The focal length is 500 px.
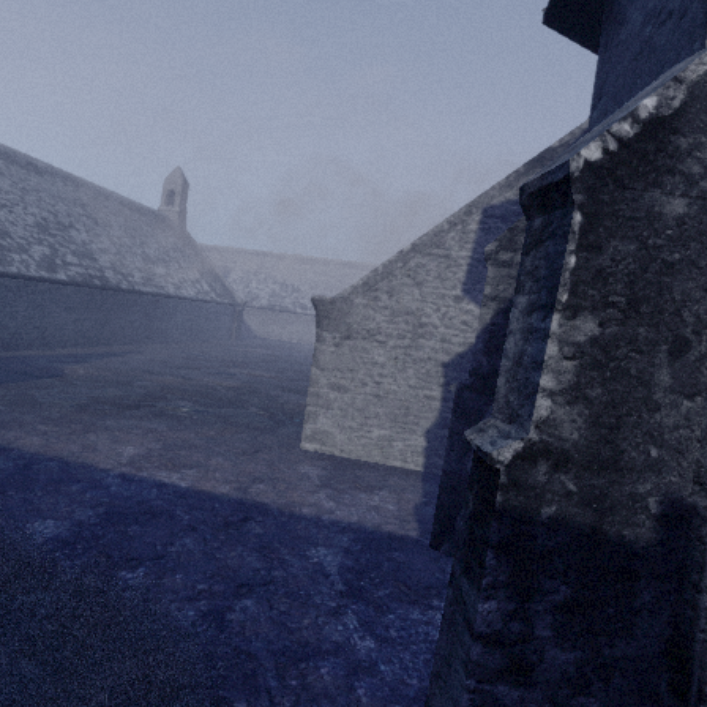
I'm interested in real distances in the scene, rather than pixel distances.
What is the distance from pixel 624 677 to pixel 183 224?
41.2 metres

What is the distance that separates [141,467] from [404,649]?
534 cm

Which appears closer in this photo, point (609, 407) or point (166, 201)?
point (609, 407)

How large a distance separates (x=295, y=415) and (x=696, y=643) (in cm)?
1160

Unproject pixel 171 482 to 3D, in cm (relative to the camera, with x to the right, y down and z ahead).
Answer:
(-290, 200, 793)

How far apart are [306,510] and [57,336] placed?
17503 millimetres

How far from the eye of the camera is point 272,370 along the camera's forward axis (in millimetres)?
24055

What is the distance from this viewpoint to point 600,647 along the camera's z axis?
11.3 feet

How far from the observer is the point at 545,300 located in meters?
3.34

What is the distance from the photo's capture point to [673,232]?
10.8 feet

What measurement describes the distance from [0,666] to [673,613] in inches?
169

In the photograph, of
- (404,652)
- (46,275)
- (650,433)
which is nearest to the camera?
(650,433)

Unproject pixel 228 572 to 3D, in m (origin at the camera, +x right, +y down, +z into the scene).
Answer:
(-1.40, 2.37, 5.63)

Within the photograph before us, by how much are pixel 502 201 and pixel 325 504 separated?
22.5ft

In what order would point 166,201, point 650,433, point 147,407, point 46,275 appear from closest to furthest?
point 650,433 → point 147,407 → point 46,275 → point 166,201

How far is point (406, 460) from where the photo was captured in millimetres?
10837

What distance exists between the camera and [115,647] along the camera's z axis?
343 centimetres

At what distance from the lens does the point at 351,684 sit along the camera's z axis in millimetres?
4305

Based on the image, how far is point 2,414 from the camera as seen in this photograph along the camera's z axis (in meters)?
10.0

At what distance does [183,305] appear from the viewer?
30.7 meters

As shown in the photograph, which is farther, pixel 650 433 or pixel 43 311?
pixel 43 311

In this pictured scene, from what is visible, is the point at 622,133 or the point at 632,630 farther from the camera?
the point at 632,630

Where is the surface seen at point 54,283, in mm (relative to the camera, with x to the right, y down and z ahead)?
(-12100, -2861, 19395)
